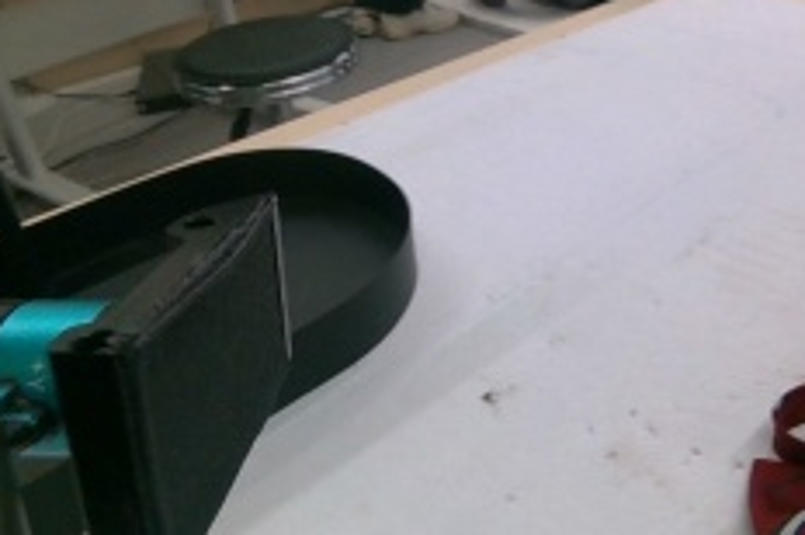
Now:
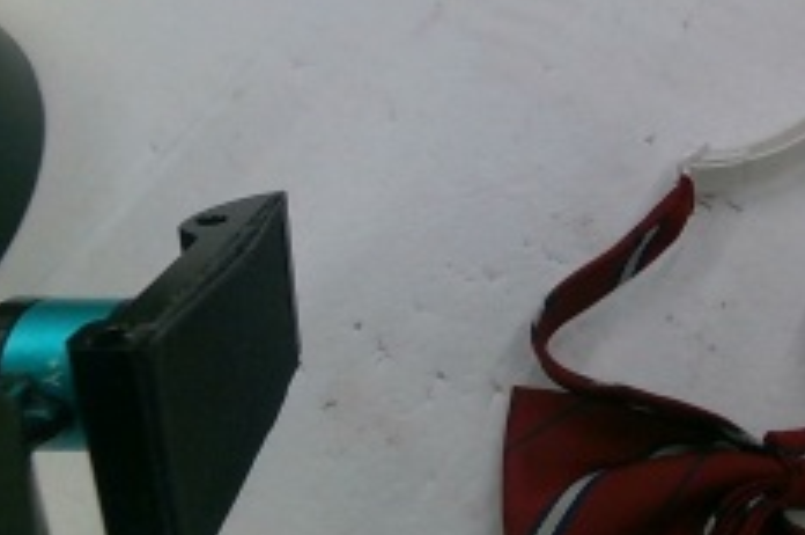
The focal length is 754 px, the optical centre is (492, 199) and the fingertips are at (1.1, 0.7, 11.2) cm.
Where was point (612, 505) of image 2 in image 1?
out of view
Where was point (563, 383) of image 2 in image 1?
[789, 459]
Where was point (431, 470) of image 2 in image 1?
[690, 506]
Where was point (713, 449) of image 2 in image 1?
out of view
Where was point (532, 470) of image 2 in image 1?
[771, 503]
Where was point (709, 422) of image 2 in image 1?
out of view
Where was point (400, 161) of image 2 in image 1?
[663, 326]
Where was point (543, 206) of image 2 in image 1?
[770, 364]
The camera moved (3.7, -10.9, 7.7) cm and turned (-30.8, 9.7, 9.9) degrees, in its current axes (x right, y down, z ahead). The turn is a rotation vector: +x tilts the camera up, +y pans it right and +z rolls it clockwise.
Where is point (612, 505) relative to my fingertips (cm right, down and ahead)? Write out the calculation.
Match in image 1: out of view, so can't triangulate
Depth by eye: about 15.4 cm
Right of the camera = (x - centre x) * depth / focal length = (612 - 492) * 15.4 / 754 = 2.5 cm
Down from the camera = (y - centre y) * depth / focal length = (505 - 199) * 15.4 / 754 = 6.2 cm
From the fingertips = (right, down, depth) - fingertips = (2.5, 6.2, 15.4) - (1.1, 0.7, 11.2) = (1.4, 5.5, 4.2) cm
Between the fingers? no
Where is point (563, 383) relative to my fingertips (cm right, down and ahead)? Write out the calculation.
Match in image 1: (789, 459)
Lens distortion: small
Without the rotation = (789, 459) rotated by (30.8, -9.7, -9.9) degrees = (646, 0)
Shift in y = 0 - 383 = -383 px
Pixels from centre = 0 - 199 = -199 px
Depth = (focal length * move down - pixels from centre * move ahead) / shift = (754 * (-10.9) - (-199) * 7.7) / (-383) = (-8218.6 - (-1532.3)) / (-383) = -6686.3 / (-383) = 17.5 cm
Right of the camera = (x - centre x) * depth / focal length = (563 - 492) * 17.5 / 754 = 1.6 cm
Down from the camera = (y - centre y) * depth / focal length = (383 - 199) * 17.5 / 754 = 4.3 cm
From the fingertips = (right, down, depth) - fingertips = (1.6, 4.3, 17.5) - (1.1, 0.7, 11.2) = (0.5, 3.6, 6.3) cm
Between the fingers? no
